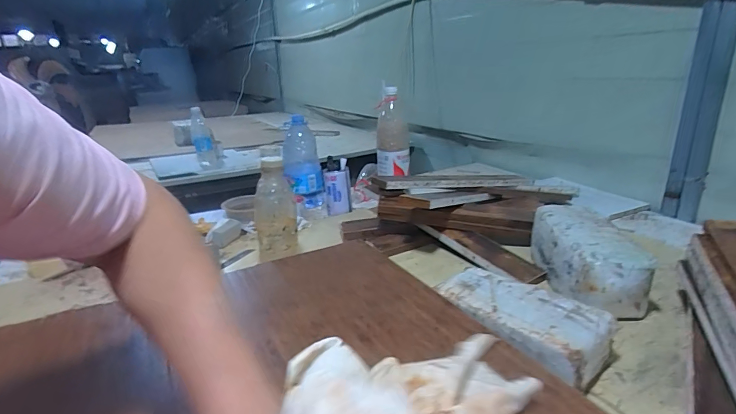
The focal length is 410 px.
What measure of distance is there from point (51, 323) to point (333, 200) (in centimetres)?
64.9

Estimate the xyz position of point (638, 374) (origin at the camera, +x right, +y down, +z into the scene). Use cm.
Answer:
(32.1, 19.9, 48.2)

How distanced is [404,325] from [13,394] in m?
0.410

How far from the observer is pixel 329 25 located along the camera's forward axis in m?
2.483

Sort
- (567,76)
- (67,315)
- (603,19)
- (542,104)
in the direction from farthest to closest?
(542,104) > (567,76) > (603,19) > (67,315)

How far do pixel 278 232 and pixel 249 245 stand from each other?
188 mm

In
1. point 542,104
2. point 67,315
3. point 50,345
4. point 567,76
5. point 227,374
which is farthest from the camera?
point 542,104

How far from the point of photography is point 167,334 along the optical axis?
29.6 cm

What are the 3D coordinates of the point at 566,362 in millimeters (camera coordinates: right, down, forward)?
(215, 168, 440)

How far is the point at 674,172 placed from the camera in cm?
93.0

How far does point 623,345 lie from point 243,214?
855 millimetres

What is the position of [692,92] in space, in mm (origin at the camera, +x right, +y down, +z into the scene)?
(749, -264, 941)

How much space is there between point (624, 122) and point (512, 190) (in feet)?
1.595

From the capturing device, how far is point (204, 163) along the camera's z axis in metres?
1.608

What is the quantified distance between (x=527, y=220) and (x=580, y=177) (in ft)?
1.801

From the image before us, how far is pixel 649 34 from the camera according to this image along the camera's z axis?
940mm

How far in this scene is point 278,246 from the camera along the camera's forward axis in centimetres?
72.3

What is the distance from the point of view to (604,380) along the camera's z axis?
47.8 cm

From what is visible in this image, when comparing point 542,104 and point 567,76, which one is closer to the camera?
point 567,76

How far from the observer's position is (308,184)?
111.9 centimetres

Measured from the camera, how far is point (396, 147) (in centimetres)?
108.4

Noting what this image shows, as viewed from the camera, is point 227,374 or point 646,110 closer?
point 227,374

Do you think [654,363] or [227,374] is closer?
[227,374]
